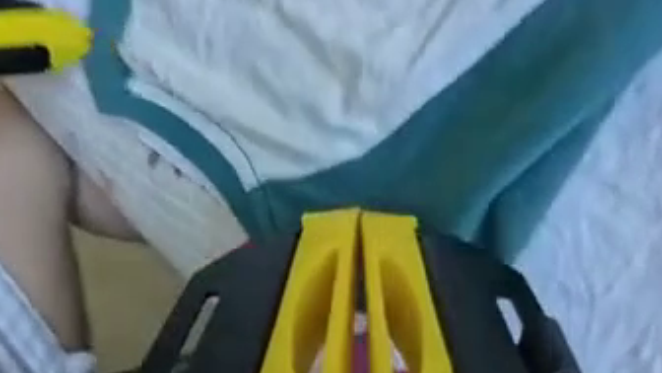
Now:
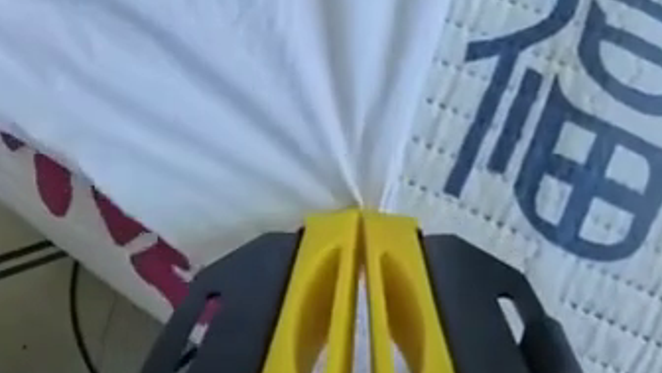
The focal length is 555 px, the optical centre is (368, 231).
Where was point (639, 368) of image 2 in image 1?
out of view
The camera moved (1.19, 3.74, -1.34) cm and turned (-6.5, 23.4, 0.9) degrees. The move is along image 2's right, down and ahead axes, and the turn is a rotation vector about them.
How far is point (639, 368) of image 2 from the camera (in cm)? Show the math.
In image 1: out of view, so can't triangulate
Depth ≈ 16.8 cm
